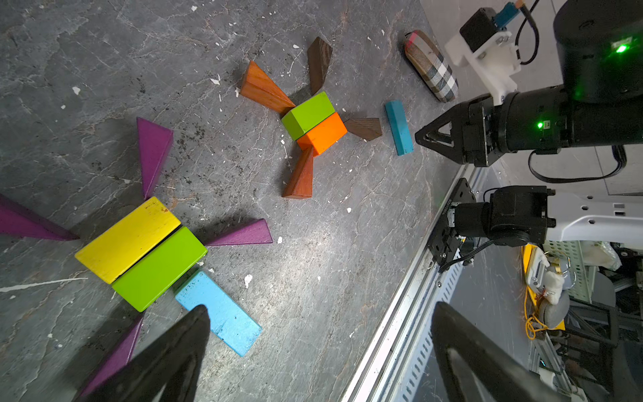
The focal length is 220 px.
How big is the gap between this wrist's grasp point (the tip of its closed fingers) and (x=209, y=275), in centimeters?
16.8

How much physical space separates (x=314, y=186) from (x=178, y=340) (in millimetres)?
233

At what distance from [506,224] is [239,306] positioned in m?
0.399

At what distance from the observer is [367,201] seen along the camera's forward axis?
13.60 inches

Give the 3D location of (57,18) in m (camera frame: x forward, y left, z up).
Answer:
(0.182, 0.214, 0.133)

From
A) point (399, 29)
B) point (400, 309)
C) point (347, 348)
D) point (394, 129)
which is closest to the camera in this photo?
point (347, 348)

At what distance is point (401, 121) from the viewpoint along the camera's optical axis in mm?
389

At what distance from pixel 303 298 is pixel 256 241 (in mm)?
100

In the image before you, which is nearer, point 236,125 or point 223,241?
point 223,241

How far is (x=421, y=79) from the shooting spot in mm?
467

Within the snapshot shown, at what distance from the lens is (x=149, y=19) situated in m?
0.217

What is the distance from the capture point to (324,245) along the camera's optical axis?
296 mm

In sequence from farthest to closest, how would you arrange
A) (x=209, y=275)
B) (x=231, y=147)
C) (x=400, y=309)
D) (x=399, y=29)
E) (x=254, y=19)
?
(x=399, y=29) → (x=400, y=309) → (x=254, y=19) → (x=231, y=147) → (x=209, y=275)

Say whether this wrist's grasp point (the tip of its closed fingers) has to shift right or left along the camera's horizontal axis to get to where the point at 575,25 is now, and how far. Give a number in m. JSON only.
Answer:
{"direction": "right", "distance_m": 0.167}

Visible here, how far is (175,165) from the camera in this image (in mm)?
215

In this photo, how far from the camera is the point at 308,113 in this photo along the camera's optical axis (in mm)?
270

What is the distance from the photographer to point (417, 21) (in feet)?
1.591

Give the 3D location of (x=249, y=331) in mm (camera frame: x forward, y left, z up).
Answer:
(222, 69, -129)

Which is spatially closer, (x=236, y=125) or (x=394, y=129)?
(x=236, y=125)

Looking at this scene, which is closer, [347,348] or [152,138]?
[152,138]

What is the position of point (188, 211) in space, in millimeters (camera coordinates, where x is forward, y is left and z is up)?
(217, 127, -17)

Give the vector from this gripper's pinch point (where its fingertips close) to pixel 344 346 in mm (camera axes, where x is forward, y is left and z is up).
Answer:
(200, -32, -140)

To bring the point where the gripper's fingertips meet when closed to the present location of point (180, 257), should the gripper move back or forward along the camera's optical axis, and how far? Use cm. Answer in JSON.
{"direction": "forward", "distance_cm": 9.0}

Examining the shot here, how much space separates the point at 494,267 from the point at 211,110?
0.670m

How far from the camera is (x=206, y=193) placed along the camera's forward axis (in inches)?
8.95

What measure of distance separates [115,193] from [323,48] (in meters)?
0.272

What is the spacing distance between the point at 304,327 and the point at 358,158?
8.92 inches
